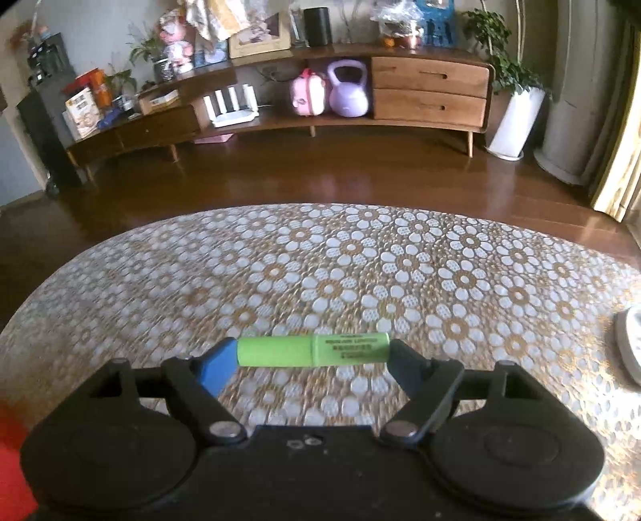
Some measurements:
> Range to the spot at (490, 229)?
24.2 centimetres.
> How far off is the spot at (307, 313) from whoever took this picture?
21.2 centimetres.
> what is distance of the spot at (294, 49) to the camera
112.8 centimetres.
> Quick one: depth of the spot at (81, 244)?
121.0 centimetres.
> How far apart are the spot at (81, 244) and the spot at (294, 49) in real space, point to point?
145.0 centimetres.
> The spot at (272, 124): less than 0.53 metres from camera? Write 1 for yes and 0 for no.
0
